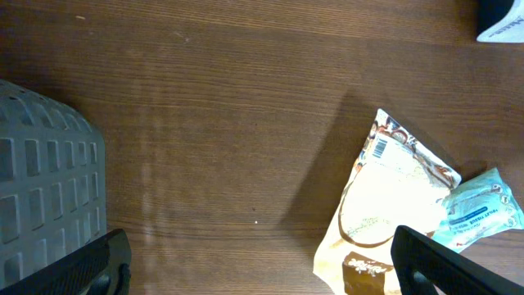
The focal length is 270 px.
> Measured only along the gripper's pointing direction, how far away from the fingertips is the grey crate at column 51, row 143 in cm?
approximately 12.2 cm
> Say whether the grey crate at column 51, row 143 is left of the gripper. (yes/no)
yes
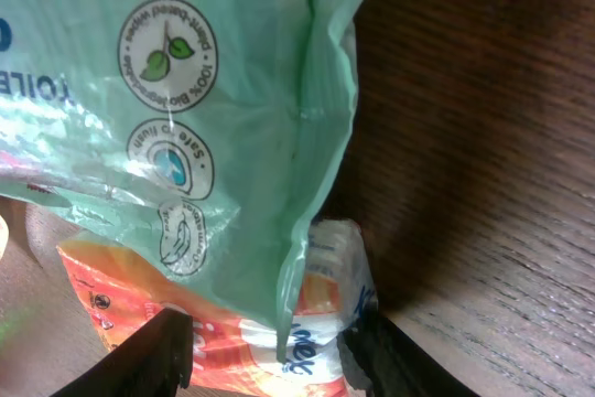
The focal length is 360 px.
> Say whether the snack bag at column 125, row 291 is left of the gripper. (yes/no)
yes
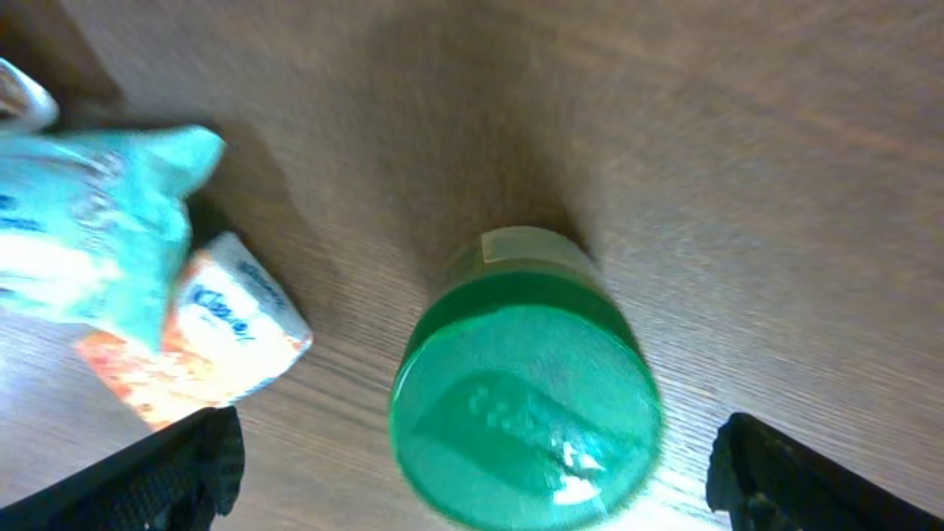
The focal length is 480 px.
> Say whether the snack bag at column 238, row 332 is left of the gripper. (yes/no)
yes
